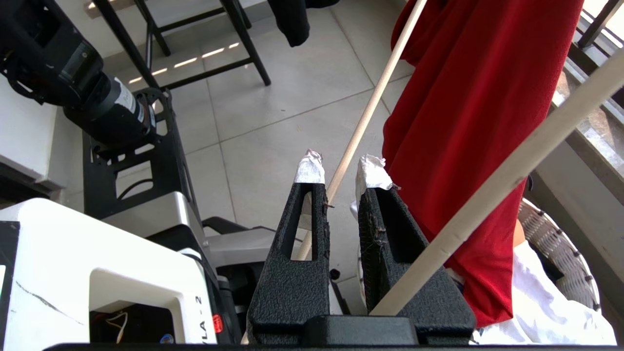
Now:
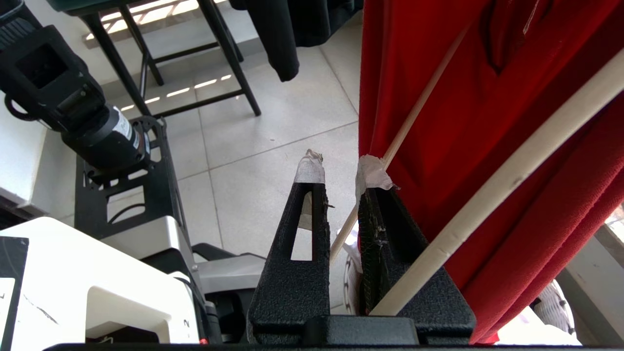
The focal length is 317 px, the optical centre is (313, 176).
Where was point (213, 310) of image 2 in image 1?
[226, 285]
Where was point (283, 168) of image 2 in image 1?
[295, 139]
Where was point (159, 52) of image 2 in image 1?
[164, 20]
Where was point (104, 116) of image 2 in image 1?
[105, 88]
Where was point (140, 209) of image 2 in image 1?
[148, 184]
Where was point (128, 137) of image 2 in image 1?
[132, 110]
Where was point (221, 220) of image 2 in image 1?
[233, 192]
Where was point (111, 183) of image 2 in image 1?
[118, 158]
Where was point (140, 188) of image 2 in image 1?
[147, 163]
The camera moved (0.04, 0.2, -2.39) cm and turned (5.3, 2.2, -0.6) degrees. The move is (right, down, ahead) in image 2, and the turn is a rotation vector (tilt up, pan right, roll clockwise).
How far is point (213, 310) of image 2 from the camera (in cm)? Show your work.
In image 1: (226, 285)
Lens distortion: small
Without the rotation = (226, 285) rotated by (-5.3, -2.2, 0.6) degrees = (208, 319)
Parallax in y = 319 - 310 = 9 px, too small to triangulate
Depth by eye ≈ 50.2 cm
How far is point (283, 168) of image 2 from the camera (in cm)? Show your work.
In image 1: (295, 139)
Lens distortion: small
Without the rotation = (295, 139) rotated by (-5.3, -2.2, 0.6) degrees = (283, 168)
Parallax in x = 283 - 283 = 0 px, too small to triangulate
Depth by eye ≈ 115.7 cm
